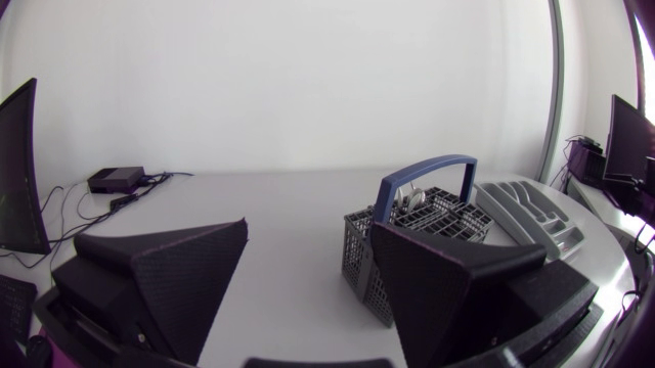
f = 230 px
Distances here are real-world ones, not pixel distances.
Operator: Can you estimate how far the point at x=422, y=178 is from the point at x=489, y=80? Reply in plain English.
Robot: Estimated: 56 centimetres.
Operator: Can you estimate how far the point at x=389, y=245 is from the point at x=441, y=182? Reply in plain English.
Robot: Estimated: 75 centimetres.
Operator: Can you estimate how far the point at x=361, y=232 is from the point at x=382, y=56? Reply in plain English.
Robot: Estimated: 61 centimetres.
Operator: Depth to the point at x=422, y=178, please. Reply in plain English.
Robot: The depth is 75 centimetres.
Operator: How much extra depth does the point at x=489, y=80 have over the point at x=389, y=245? Reply in plain English.
Robot: Looks like 66 centimetres.
Operator: the depth at the point at x=233, y=312? Reply in plain English.
Robot: Roughly 28 centimetres from the viewpoint.
Operator: The point at x=361, y=232 is how far from the camera? Reply in plain English.
Robot: 30 centimetres from the camera.
